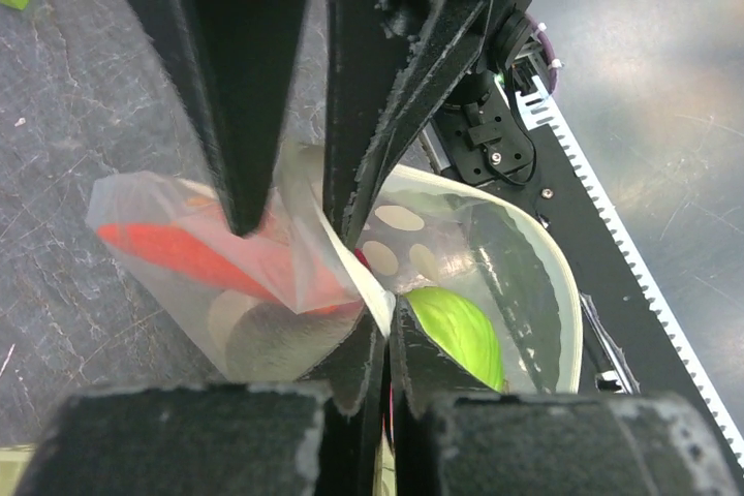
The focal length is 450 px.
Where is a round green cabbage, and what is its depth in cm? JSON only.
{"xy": [456, 324], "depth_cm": 21.4}
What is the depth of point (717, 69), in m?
0.434
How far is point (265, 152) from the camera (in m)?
0.121
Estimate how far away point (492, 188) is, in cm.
39.6
